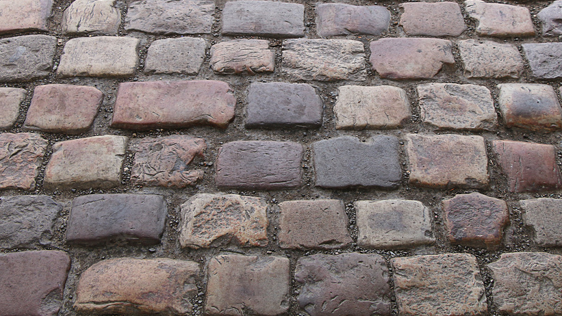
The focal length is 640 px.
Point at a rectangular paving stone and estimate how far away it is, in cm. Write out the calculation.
Location: (172, 104)
Opposite edges: (115, 107), (234, 102)
Span in pixels = √((234 − 115)² + (107 − 102)²) = 119 px
Physical span ≈ 23.5 cm
Depth = focal length × physical span ÷ span in pixels = 640 × 23.5 ÷ 119 = 126.4 cm
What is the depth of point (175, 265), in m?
1.089
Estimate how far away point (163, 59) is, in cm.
133.3
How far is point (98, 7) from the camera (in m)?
1.426
